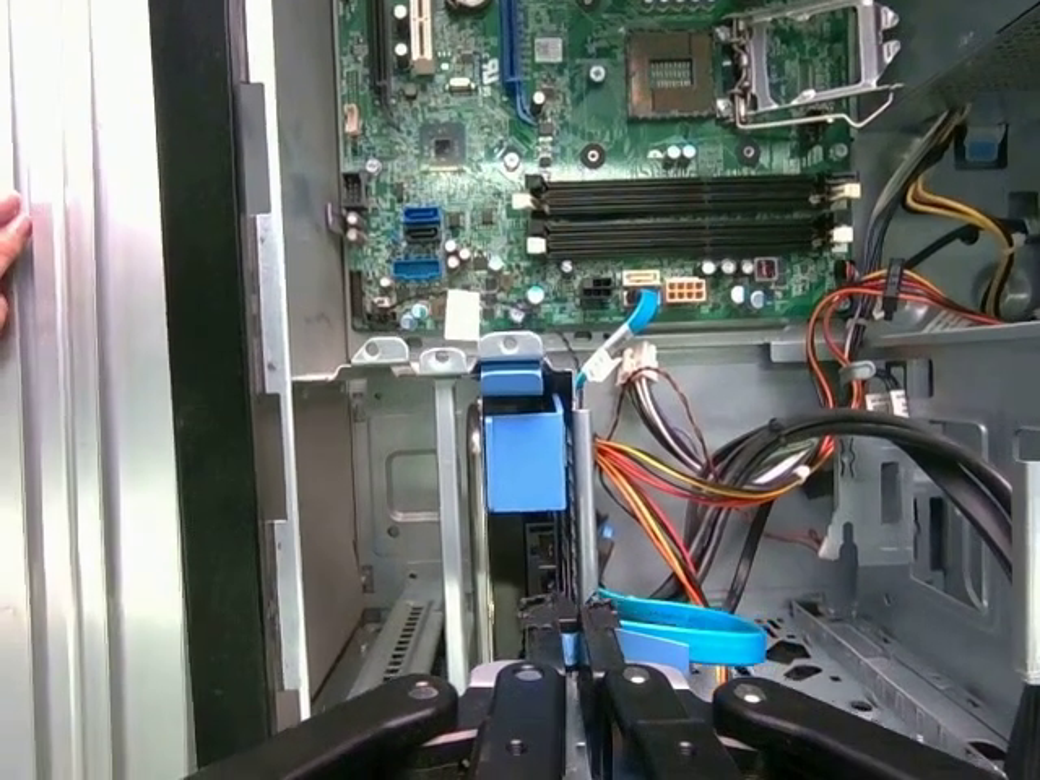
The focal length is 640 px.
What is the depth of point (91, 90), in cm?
33.5
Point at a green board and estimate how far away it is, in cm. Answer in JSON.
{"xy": [431, 145], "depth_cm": 31.9}
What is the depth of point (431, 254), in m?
0.319
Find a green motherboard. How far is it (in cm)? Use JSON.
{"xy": [546, 161], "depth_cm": 31.8}
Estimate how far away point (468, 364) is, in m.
0.179
